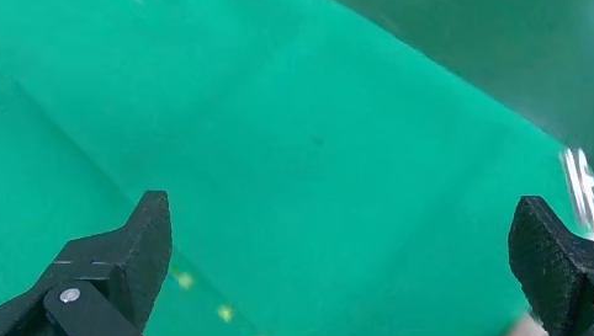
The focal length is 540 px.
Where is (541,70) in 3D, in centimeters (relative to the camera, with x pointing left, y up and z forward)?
(-25.8, 10.2, 56.0)

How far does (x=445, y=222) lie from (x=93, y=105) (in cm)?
46.0

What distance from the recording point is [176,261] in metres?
0.577

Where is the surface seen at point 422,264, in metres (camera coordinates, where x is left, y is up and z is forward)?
(-0.120, -0.093, 0.512)

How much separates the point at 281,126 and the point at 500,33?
26.4 centimetres

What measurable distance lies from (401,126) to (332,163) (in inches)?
3.30

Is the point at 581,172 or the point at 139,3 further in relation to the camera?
the point at 139,3

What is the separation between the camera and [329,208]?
0.556 meters

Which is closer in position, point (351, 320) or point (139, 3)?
point (351, 320)

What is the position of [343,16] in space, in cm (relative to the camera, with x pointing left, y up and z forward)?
(-5.6, 18.3, 65.2)

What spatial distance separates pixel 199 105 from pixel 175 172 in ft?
0.293

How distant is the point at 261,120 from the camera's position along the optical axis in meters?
0.620

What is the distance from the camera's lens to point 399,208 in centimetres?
53.9

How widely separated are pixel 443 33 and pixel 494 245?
0.821 feet

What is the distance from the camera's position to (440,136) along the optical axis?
56.0 centimetres

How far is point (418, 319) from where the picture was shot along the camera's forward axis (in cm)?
49.3

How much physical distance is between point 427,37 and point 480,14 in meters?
0.065

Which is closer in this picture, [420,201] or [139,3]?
[420,201]

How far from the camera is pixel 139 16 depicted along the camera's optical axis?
0.737 meters

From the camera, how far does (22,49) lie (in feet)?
2.523

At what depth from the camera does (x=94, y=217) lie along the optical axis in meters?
0.624
